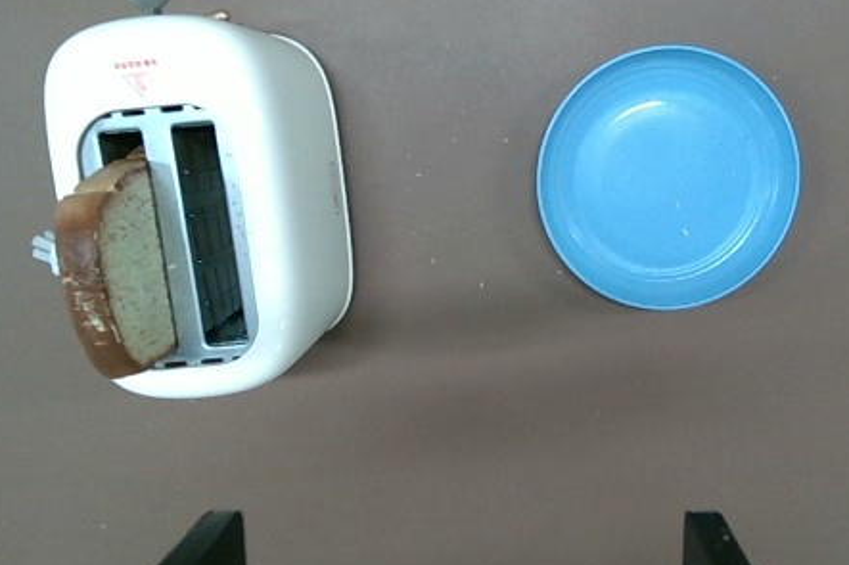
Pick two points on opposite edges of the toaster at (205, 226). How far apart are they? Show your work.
Physical span: about 21.5 cm
Edge pixels: (175, 15), (229, 390)
Apparent span = sqrt((229 - 175)^2 + (390 - 15)^2) = 379 px
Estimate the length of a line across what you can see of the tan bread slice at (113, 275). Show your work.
Physical span: about 10.4 cm
Edge pixels: (96, 174), (130, 374)
Apparent span = sqrt((130 - 96)^2 + (374 - 174)^2) = 203 px
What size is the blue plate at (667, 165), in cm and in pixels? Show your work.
Physical span: about 19.9 cm
Edge pixels: (667, 46), (667, 309)
Apparent span = 309 - 46 = 263 px
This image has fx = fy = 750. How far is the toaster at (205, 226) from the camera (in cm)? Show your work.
Distance from the camera = focal length * physical span / apparent span = 750 * 21.5 / 379 = 42.5 cm
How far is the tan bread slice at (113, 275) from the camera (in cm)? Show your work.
Distance from the camera = focal length * physical span / apparent span = 750 * 10.4 / 203 = 38.4 cm
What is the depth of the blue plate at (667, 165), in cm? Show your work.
Distance from the camera = focal length * physical span / apparent span = 750 * 19.9 / 263 = 56.7 cm
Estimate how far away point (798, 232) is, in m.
0.589
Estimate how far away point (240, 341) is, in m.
0.440
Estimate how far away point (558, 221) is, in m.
0.570
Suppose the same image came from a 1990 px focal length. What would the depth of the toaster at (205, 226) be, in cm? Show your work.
Distance from the camera = focal length * physical span / apparent span = 1990 * 21.5 / 379 = 112.9 cm
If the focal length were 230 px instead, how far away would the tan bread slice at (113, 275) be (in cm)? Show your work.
Distance from the camera = focal length * physical span / apparent span = 230 * 10.4 / 203 = 11.8 cm
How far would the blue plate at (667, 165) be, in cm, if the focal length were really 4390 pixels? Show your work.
Distance from the camera = focal length * physical span / apparent span = 4390 * 19.9 / 263 = 332.2 cm
